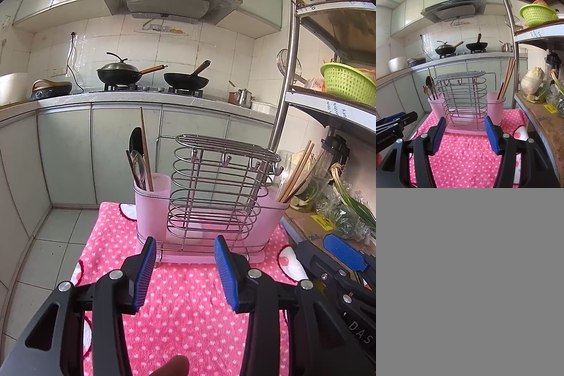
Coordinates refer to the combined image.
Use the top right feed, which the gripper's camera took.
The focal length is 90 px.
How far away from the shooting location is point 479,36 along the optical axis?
82.0 centimetres

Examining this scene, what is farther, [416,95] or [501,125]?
[416,95]

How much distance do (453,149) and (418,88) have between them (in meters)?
1.127

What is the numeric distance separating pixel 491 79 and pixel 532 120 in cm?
75.5

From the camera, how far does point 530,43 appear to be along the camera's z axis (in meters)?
0.377

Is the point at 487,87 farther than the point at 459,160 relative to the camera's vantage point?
Yes

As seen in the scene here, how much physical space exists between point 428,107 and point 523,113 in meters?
1.277

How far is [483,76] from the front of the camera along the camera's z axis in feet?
3.383

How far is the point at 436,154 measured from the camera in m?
0.255

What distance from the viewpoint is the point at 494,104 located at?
24.8 centimetres

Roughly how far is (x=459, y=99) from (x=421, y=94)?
576 millimetres

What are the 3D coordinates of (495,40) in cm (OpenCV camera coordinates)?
(46.4, -92.4, 131.2)

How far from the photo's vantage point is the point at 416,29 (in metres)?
1.124

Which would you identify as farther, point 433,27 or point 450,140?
point 433,27

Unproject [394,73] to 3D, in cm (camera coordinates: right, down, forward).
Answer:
(-83.2, -23.2, 71.5)

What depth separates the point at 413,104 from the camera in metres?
1.056

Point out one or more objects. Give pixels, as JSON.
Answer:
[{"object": "rack", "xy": [463, 99]}]

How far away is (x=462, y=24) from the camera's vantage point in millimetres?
1209
